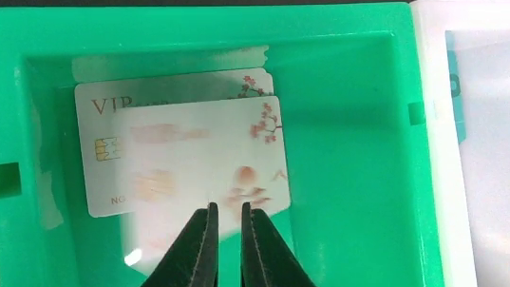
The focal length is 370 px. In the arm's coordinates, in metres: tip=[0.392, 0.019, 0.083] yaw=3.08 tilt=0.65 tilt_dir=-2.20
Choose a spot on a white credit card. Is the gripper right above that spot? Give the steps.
White credit card: at (196, 153)
Going straight down, the gripper lands at: (170, 189)
Offset right in the picture ≈ 0.011 m
Offset up in the picture ≈ 0.016 m
Picture right, in the arm's axes = (cos(yaw), sin(yaw)) = (cos(3.08), sin(3.08)) = (-0.998, 0.062)
Picture up, in the arm's axes = (-sin(yaw), cos(yaw)) = (-0.062, -0.998)
Move = offset right × picture right + offset up × picture up = 0.011 × (-0.998, 0.062) + 0.016 × (-0.062, -0.998) = (-0.012, -0.015) m
New position = tip + move = (0.392, 0.019) + (-0.012, -0.015) = (0.380, 0.004) m
Length of the move = √((-0.012)² + (-0.015)²) = 0.019 m
Lined up (within 0.02 m)? 0.019 < 0.02, so yes
